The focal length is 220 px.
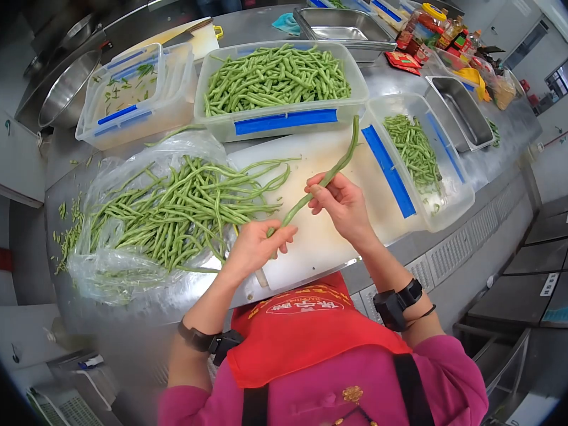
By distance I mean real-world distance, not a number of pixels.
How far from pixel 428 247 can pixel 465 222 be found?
47.2 cm

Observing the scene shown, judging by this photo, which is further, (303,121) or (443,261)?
(443,261)

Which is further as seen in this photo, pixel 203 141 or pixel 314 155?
pixel 314 155

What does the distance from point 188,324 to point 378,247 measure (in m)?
0.317

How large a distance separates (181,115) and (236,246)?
17.35 inches

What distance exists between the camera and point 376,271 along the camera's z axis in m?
0.308

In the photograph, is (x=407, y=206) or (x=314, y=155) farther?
(x=314, y=155)

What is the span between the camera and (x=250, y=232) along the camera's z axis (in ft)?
1.028

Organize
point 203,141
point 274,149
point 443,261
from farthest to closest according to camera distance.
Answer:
point 443,261 > point 274,149 > point 203,141

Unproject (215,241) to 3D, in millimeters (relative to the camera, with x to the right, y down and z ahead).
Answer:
(-165, 70, 504)

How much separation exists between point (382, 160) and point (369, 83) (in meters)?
0.378

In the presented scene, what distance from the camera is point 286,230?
32.5 centimetres

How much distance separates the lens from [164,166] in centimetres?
53.5

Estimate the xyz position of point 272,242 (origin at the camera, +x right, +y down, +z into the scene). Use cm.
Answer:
(-1.7, 4.3, 31.9)

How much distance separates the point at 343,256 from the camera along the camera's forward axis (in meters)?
0.500

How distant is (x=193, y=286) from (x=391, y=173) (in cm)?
54.9

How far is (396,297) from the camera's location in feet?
0.958

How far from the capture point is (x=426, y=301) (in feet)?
0.972

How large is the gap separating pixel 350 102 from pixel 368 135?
3.67 inches

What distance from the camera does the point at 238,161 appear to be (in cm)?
52.3

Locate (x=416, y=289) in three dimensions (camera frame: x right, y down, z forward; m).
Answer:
(0.217, 0.130, 0.296)

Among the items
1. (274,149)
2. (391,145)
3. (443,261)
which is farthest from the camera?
(443,261)

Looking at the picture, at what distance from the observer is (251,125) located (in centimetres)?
45.9
